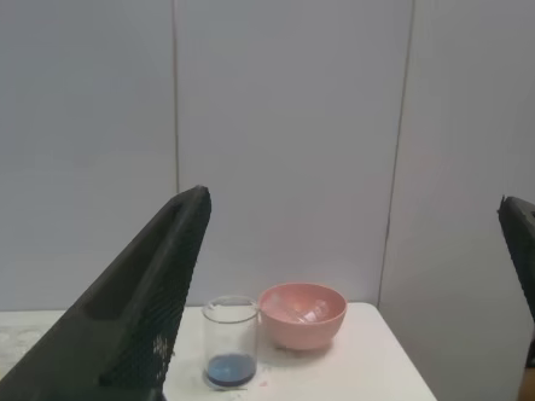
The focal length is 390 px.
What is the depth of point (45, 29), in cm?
59.5
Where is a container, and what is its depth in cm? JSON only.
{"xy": [230, 344], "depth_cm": 52.7}
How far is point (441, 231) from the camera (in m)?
0.819
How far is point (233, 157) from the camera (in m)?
0.700
